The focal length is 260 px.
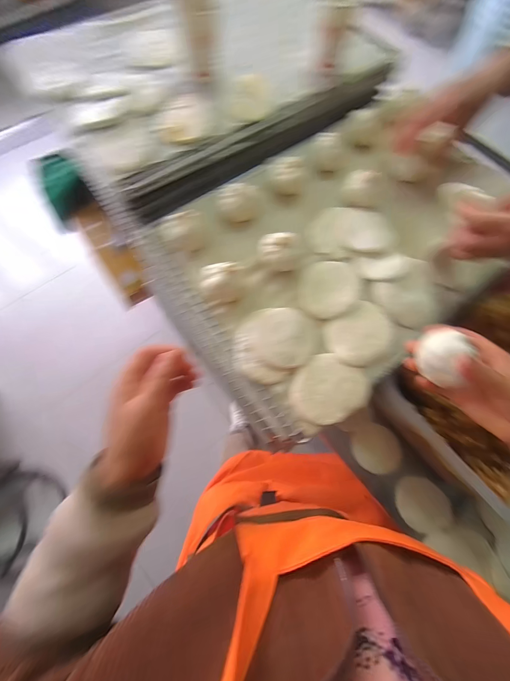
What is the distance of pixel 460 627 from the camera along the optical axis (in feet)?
0.564

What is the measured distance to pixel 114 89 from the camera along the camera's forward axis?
43.0cm

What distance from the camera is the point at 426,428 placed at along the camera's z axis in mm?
391

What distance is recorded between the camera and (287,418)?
1.123 ft

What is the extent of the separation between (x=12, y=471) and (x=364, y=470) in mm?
1389

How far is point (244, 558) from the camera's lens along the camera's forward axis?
0.207 meters

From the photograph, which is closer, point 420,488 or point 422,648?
point 422,648

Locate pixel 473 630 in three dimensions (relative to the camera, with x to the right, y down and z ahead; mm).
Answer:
(142, 188, 171)

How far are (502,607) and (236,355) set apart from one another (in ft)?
1.038

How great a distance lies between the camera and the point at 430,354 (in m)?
0.261

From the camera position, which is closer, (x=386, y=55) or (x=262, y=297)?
(x=262, y=297)

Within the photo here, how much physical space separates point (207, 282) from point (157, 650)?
1.103 ft

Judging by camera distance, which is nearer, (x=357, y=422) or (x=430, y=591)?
(x=430, y=591)

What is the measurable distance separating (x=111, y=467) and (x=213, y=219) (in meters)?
0.340

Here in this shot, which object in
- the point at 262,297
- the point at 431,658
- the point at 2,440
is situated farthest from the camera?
the point at 2,440

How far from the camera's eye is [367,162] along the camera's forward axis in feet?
1.596

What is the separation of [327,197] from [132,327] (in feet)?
4.548

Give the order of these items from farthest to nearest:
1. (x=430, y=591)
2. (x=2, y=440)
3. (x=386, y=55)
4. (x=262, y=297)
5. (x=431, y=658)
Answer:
1. (x=2, y=440)
2. (x=386, y=55)
3. (x=262, y=297)
4. (x=430, y=591)
5. (x=431, y=658)

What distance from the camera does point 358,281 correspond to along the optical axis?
40.3cm

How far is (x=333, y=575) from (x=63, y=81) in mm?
754

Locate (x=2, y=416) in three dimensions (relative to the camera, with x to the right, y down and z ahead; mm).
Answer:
(-1159, 347, 1208)

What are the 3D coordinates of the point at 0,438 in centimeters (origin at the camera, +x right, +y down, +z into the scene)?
(-108.1, 41.6, 111.9)

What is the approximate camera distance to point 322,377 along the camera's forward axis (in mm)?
349
